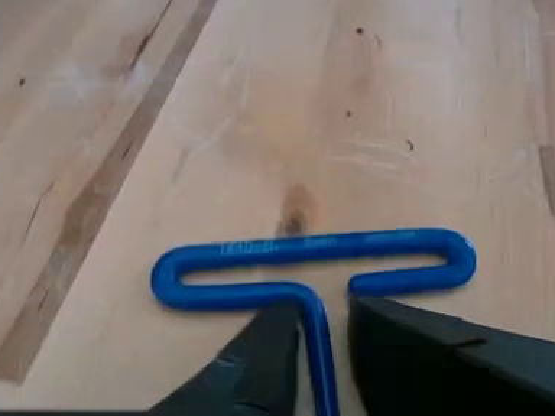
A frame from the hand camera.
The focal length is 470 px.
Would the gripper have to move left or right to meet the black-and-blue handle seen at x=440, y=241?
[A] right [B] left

A

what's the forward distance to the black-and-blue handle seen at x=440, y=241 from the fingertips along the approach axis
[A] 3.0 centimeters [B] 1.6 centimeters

B

